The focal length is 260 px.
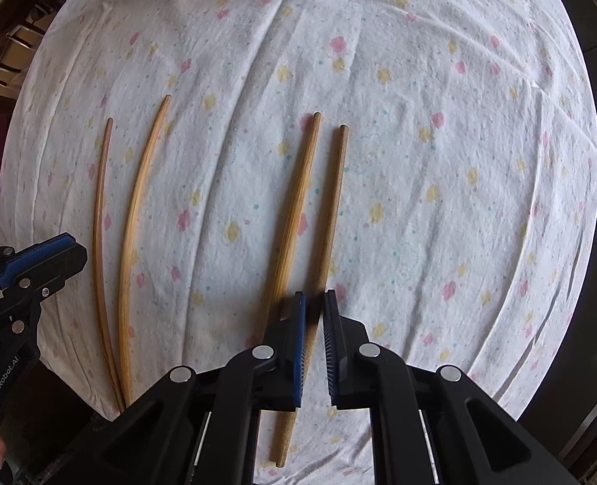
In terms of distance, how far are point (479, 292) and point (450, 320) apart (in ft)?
0.077

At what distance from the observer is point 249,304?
0.430 feet

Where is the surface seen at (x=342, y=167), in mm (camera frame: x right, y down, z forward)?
(20, -35, 118)

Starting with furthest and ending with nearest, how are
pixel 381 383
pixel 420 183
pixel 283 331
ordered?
1. pixel 420 183
2. pixel 283 331
3. pixel 381 383

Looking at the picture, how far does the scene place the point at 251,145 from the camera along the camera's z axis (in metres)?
0.119

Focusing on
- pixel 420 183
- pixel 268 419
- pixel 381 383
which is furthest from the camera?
pixel 268 419

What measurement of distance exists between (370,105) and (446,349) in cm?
14.2

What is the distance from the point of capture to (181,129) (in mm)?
121

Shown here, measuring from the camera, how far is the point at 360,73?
11.0cm

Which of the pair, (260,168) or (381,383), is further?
(260,168)

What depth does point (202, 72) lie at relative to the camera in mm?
115

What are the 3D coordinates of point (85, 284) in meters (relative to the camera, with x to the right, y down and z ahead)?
(-0.151, 0.030, 0.140)

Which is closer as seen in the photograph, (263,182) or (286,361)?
(286,361)

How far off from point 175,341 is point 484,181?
0.199m

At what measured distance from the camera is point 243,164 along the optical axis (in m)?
0.121

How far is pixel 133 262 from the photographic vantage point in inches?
5.26

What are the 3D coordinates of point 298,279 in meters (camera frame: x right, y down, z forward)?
(0.000, 0.018, 0.127)

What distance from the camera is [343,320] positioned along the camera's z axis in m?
0.101

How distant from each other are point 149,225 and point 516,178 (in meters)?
0.212

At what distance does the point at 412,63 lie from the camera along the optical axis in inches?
4.19

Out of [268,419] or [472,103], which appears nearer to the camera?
[472,103]

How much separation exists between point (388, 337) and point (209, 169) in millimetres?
127

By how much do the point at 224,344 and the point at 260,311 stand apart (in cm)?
3.1
